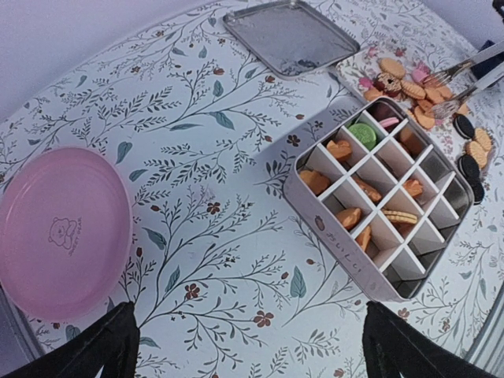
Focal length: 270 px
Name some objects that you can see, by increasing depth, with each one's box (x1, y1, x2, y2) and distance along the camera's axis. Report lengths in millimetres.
1. brown cookie: [382, 209, 417, 224]; 235 mm
2. brown cookie: [355, 225, 372, 253]; 240 mm
3. brown cookie: [335, 208, 361, 231]; 244 mm
4. compartment snack box: [284, 97, 473, 302]; 246 mm
5. brown cookie: [353, 176, 383, 203]; 248 mm
6. pink plate: [0, 148, 132, 321]; 255 mm
7. brown cookie: [403, 179, 423, 198]; 265 mm
8. brown cookie: [298, 170, 331, 195]; 274 mm
9. brown cookie: [326, 140, 352, 162]; 277 mm
10. green macaron: [348, 123, 376, 150]; 293 mm
11. brown cookie: [399, 127, 424, 156]; 303 mm
12. brown cookie: [465, 141, 487, 169]; 337 mm
13. brown cookie: [414, 106, 435, 130]; 343 mm
14. brown cookie: [363, 87, 384, 102]; 354 mm
15. brown cookie: [401, 80, 426, 100]; 356 mm
16. brown cookie: [424, 87, 444, 105]; 363 mm
17. brown cookie: [435, 86, 453, 99]; 373 mm
18. brown cookie: [379, 57, 406, 79]; 386 mm
19. silver metal tray: [223, 0, 360, 80]; 401 mm

